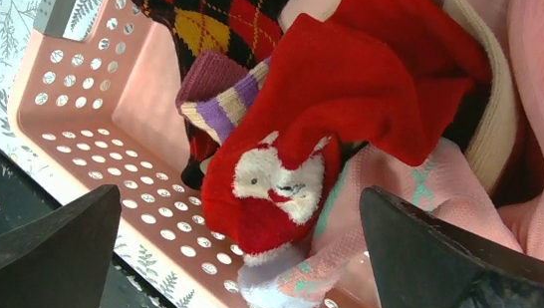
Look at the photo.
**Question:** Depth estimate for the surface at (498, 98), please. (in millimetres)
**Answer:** ~171 millimetres

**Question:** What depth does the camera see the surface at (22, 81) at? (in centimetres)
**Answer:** ~24.9 centimetres

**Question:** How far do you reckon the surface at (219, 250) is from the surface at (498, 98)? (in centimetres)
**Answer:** ~15.6 centimetres

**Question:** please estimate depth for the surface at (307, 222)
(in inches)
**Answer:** ~8.3 inches

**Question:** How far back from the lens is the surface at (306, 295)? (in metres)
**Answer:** ~0.190 metres

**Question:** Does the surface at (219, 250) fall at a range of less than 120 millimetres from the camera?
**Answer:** no

